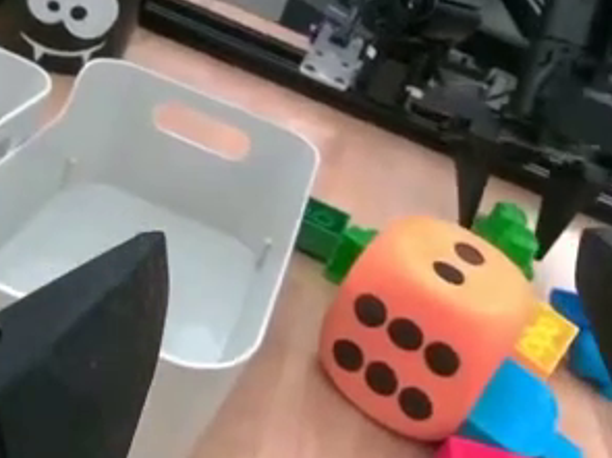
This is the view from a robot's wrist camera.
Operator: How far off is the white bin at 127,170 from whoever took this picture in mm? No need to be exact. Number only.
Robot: 403
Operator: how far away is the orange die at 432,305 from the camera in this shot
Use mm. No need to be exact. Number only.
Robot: 299
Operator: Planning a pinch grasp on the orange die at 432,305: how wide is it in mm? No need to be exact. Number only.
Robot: 77
